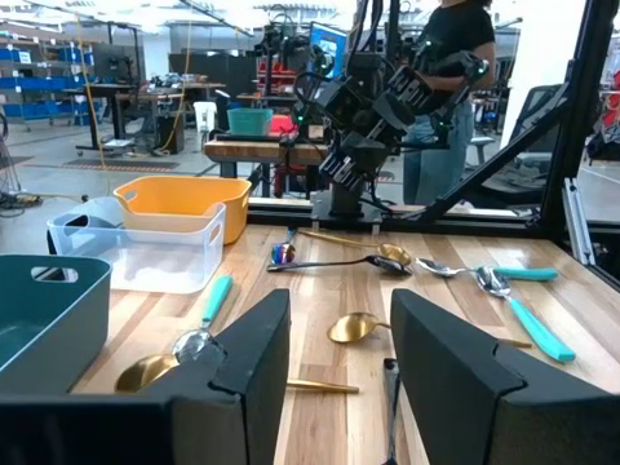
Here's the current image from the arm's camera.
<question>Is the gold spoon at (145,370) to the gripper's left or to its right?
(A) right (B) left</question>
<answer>(B)</answer>
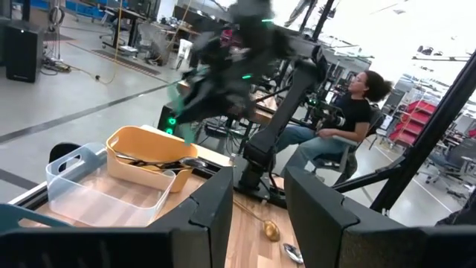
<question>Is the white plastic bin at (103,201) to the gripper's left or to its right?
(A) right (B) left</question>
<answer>(B)</answer>
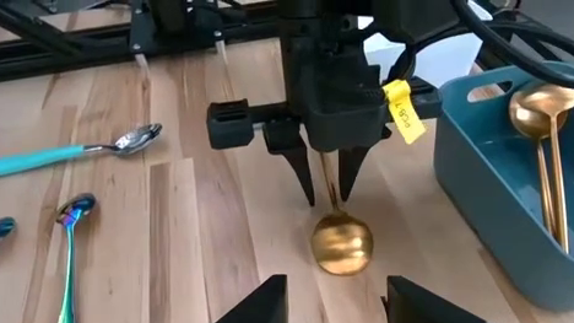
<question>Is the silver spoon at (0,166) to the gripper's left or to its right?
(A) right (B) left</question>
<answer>(B)</answer>
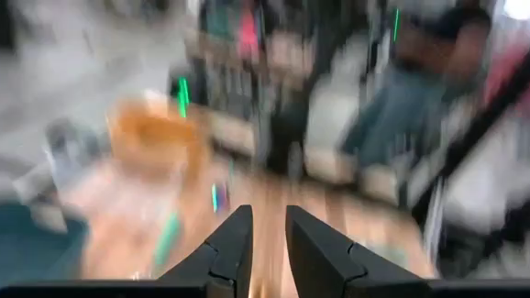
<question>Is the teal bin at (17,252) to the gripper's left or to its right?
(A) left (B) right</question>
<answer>(A)</answer>
